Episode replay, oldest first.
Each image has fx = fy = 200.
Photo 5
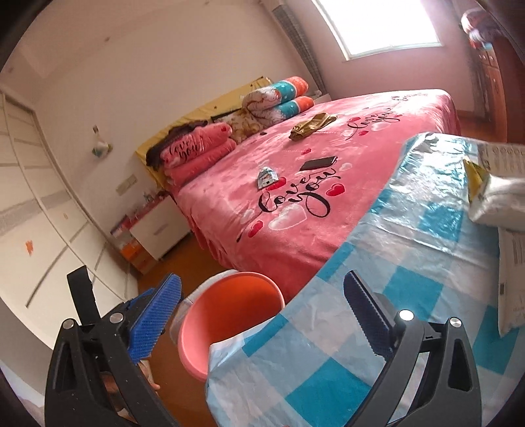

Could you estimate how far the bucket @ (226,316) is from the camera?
41.4 cm

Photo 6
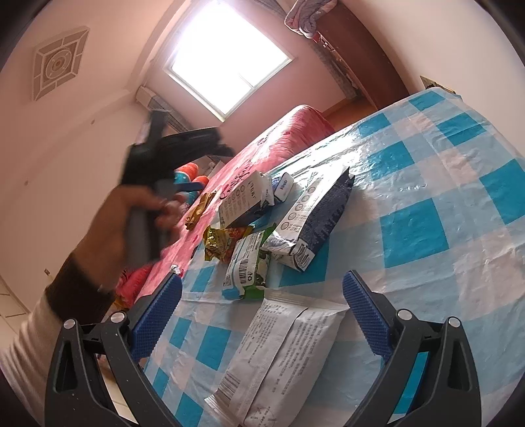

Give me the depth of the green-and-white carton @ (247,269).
22.8 cm

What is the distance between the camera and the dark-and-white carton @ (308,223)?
19.3 cm

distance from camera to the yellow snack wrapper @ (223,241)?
34.2 cm

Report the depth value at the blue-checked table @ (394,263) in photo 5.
17.4 cm

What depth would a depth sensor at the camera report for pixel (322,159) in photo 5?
72.7 cm

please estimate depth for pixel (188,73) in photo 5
177.9 cm

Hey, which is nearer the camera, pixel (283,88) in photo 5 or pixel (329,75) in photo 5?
pixel (283,88) in photo 5

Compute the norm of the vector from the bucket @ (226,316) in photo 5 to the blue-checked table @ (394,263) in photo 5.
36.9 cm

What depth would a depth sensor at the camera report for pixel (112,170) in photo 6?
215.9 cm

